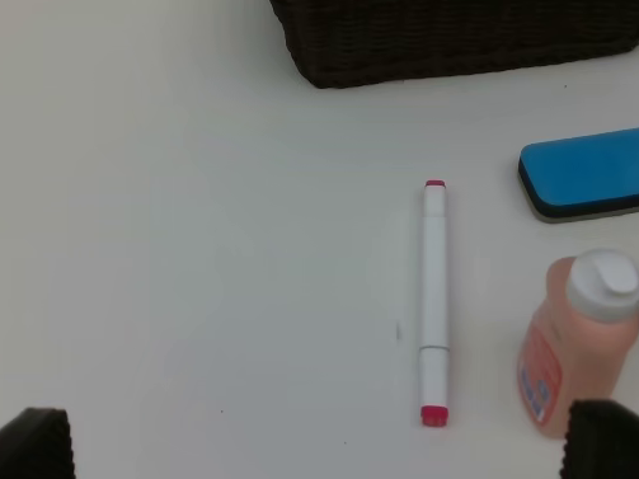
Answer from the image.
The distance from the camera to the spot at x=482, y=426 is three hundred seventy-seven millimetres.
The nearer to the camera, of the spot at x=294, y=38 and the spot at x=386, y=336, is the spot at x=386, y=336.
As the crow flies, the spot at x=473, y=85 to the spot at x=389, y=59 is sixty-five millimetres.
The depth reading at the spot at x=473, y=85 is five hundred thirty millimetres.
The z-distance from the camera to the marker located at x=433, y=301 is four hundred ten millimetres.
